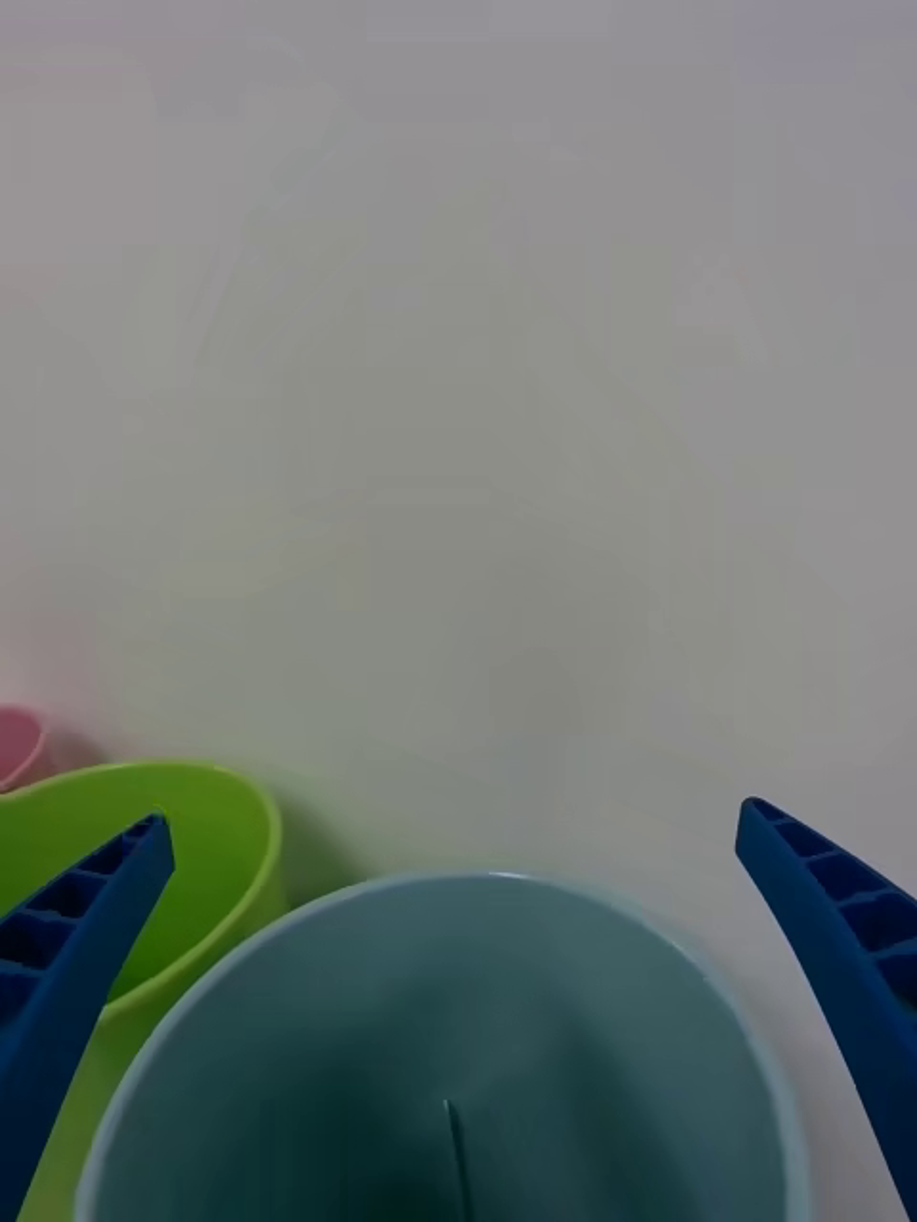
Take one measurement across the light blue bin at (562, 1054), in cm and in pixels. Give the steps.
Real size ≈ 16.1 cm
Opposite edges: (146, 1048), (759, 1048)
Apparent size = 759 − 146 = 613 px
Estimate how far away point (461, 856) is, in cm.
31.1
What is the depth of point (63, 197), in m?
0.300
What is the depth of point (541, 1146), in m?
0.259
